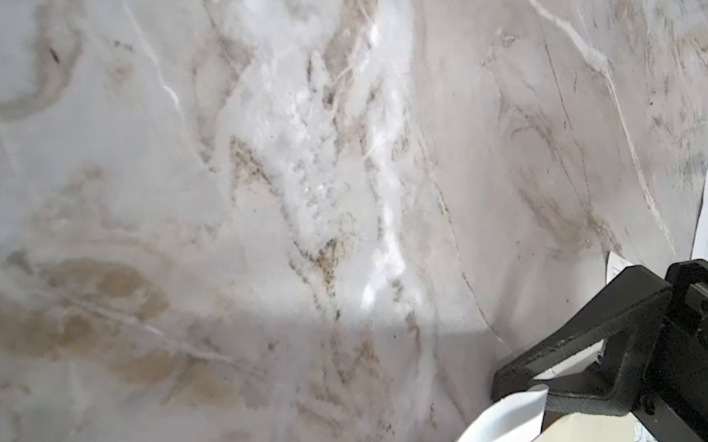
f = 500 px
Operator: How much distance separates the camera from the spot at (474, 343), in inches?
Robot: 7.9 in from the camera.
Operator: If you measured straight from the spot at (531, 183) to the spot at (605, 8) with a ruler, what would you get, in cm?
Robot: They're about 16.1 cm apart.
